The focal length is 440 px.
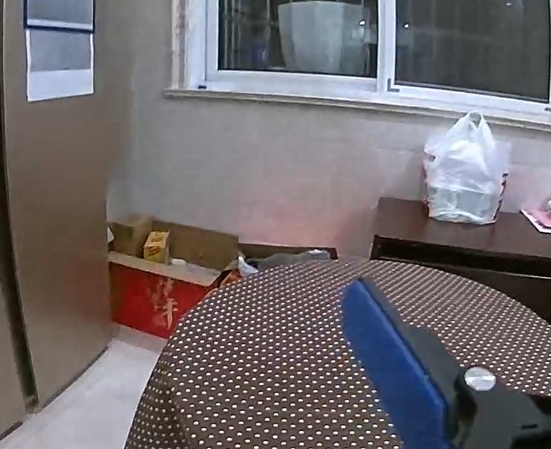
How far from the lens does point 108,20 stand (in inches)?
61.90

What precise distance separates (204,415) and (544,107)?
153.8 cm

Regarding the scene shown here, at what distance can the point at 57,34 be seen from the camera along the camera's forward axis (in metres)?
0.975

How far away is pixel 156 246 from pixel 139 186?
1.045ft

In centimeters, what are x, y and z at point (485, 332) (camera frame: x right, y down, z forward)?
(31.9, 16.4, 59.4)

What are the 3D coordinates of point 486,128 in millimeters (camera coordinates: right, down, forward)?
(654, -257, 1215)

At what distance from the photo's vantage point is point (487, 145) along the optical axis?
120.8 cm

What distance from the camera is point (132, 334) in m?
1.658

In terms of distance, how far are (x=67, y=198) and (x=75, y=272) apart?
0.245 m

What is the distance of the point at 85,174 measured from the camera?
1226mm

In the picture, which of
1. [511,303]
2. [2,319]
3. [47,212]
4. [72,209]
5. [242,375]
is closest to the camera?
[242,375]

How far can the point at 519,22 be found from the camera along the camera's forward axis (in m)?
1.312

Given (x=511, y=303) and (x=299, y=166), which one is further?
(x=299, y=166)

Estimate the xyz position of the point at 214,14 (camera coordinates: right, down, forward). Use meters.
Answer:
(-0.212, -0.809, 1.576)

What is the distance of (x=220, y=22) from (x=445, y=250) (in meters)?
1.187

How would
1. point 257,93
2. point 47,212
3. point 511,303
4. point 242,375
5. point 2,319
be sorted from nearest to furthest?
point 242,375
point 511,303
point 2,319
point 47,212
point 257,93

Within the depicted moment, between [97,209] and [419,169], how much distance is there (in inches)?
42.51

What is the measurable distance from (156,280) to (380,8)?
4.189 ft

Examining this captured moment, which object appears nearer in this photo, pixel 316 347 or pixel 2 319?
pixel 316 347

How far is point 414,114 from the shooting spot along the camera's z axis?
1.418 meters

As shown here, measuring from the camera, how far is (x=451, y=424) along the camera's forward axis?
0.081 metres

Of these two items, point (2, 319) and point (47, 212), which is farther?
point (47, 212)

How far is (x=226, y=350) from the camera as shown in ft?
1.741
